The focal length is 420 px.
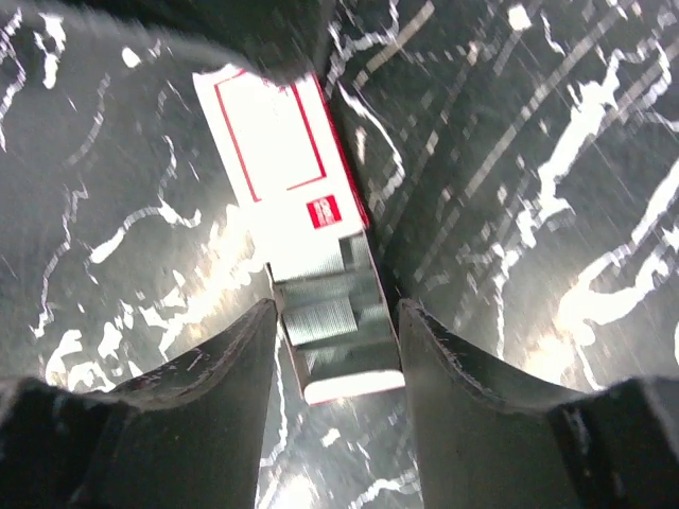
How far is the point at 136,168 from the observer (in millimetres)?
158

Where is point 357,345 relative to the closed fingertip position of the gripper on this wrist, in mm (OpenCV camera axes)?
(7, 12, 4)

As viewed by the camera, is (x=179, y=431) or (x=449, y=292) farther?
(x=449, y=292)

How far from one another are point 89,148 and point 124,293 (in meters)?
0.058

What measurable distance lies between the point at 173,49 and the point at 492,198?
12.6 centimetres

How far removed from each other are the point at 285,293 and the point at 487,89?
0.100 meters

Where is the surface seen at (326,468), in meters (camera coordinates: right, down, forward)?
(-0.007, 0.086, 0.170)

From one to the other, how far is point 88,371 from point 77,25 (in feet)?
0.449

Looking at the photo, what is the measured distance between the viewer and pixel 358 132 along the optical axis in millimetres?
146

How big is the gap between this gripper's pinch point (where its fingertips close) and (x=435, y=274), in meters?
0.038

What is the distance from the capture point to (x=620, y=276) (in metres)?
0.144

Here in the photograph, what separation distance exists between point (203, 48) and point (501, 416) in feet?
0.301

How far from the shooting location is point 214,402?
0.078 m

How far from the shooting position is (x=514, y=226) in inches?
5.72

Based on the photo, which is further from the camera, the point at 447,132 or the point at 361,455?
the point at 361,455

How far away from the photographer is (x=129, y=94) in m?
0.154

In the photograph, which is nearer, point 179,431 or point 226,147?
point 179,431

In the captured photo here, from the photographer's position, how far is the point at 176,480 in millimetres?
63

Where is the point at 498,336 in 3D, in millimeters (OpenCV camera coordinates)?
(57, 29, 152)

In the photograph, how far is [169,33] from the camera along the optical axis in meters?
0.081

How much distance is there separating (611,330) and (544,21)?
10.8cm

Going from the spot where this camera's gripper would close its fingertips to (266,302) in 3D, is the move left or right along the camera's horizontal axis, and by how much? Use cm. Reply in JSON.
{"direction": "left", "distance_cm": 2.5}

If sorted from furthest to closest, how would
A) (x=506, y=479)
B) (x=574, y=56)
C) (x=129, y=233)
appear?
(x=129, y=233), (x=574, y=56), (x=506, y=479)

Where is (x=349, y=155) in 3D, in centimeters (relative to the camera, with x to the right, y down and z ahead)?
(0.2, -3.7, 14.8)

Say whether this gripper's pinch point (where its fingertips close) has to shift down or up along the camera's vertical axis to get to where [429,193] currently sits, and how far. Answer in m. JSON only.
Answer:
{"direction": "up", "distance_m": 0.043}

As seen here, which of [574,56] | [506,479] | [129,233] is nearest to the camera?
[506,479]

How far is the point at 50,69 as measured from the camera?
6.14 inches
